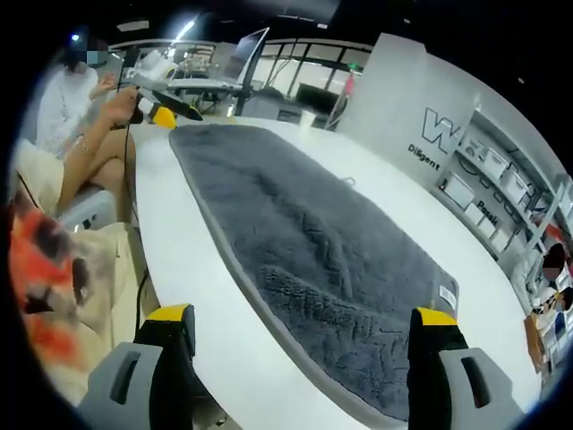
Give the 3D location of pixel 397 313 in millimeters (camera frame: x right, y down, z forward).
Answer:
(118, 105, 181)

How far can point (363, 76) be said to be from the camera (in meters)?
2.058

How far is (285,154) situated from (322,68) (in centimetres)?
393.1

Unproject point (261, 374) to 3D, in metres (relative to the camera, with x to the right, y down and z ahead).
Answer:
(-0.026, 0.114, 0.107)

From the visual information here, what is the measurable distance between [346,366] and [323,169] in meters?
0.406

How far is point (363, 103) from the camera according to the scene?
2.253m

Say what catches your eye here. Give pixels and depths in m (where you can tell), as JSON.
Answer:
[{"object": "person", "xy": [66, 98]}, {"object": "small white label", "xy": [448, 294], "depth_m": 0.238}, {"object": "towel", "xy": [305, 242], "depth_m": 0.225}]

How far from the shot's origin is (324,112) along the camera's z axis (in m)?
2.694

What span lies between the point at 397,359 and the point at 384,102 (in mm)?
2922

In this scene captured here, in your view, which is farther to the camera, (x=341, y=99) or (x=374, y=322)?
(x=341, y=99)

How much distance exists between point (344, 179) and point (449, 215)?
74.1cm

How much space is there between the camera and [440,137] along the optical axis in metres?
1.781

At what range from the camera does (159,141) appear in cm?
31.4

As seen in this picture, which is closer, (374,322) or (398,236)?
(374,322)

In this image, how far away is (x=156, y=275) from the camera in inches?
5.23

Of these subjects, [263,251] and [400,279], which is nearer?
[263,251]

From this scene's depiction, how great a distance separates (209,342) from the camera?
113mm

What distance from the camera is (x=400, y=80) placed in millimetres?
1792
